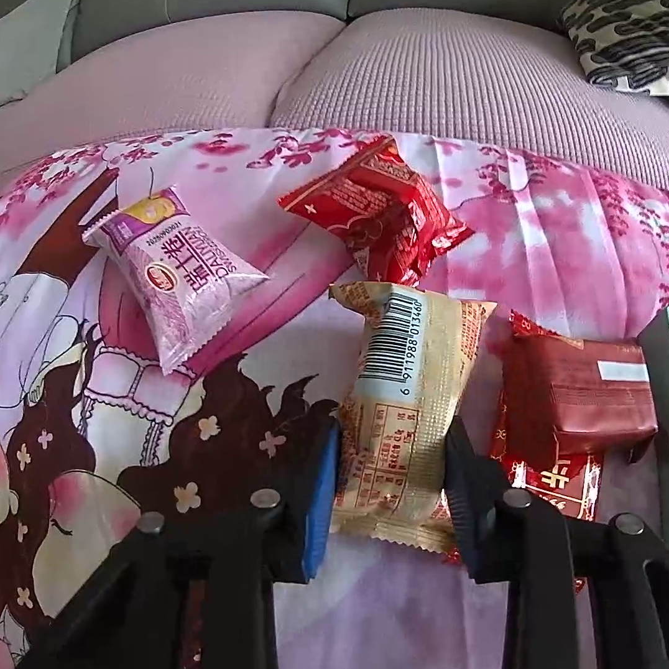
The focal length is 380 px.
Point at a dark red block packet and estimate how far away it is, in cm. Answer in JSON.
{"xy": [580, 393], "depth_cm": 12.3}
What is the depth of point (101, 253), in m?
0.178
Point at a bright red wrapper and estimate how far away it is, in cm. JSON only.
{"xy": [382, 214], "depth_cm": 16.3}
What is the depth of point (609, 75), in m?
0.323
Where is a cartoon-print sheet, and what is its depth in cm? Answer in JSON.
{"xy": [95, 418], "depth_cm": 13.8}
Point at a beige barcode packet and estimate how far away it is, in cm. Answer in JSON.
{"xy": [405, 393], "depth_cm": 11.4}
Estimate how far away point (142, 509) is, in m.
0.123
